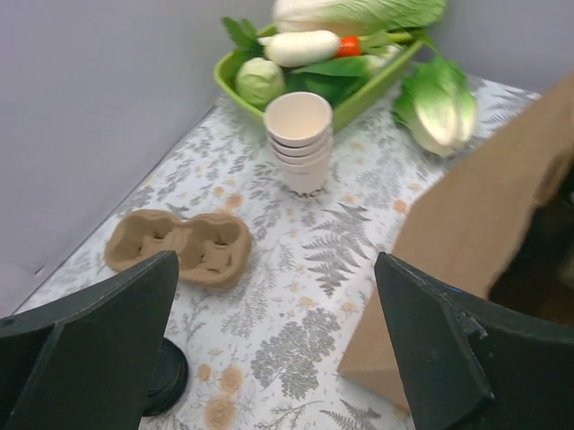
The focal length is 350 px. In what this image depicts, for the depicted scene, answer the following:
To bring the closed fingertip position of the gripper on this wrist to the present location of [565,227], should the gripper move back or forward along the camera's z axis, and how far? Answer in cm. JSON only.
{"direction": "forward", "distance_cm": 10.3}

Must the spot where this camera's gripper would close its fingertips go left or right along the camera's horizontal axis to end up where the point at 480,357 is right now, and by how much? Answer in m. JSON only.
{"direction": "right", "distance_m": 0.043}

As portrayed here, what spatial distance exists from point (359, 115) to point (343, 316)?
381 mm

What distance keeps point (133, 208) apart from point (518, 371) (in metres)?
0.647

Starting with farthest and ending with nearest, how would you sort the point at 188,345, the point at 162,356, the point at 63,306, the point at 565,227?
the point at 188,345
the point at 162,356
the point at 565,227
the point at 63,306

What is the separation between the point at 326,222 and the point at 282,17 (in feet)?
1.259

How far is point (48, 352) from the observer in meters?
0.067

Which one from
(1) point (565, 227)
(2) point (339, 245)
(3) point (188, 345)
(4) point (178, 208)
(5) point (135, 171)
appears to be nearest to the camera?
(1) point (565, 227)

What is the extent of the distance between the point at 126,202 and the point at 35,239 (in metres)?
0.153

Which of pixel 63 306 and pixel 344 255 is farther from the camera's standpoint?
pixel 344 255

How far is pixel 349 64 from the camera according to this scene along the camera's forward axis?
572 mm

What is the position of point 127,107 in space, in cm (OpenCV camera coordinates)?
(-26.0, -18.9, 59.7)

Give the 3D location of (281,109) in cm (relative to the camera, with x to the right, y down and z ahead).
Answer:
(0.2, -14.7, 47.7)

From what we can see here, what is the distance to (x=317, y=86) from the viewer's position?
54.9 cm

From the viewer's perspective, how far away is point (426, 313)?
0.099m

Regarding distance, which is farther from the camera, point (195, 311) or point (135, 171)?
point (135, 171)

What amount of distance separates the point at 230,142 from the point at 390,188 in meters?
0.309

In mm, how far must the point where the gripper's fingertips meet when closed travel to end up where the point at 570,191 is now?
230

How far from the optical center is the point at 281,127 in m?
0.466

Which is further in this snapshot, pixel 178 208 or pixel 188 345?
pixel 178 208

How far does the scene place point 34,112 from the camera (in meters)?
0.484

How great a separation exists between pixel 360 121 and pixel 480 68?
276 mm

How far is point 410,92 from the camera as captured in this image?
0.587 meters

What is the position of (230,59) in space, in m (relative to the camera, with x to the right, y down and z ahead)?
(-0.092, -0.297, 0.655)

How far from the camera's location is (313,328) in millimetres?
474

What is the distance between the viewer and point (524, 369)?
0.060 m

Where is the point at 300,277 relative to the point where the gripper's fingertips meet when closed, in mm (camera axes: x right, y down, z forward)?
(32, 68, 365)
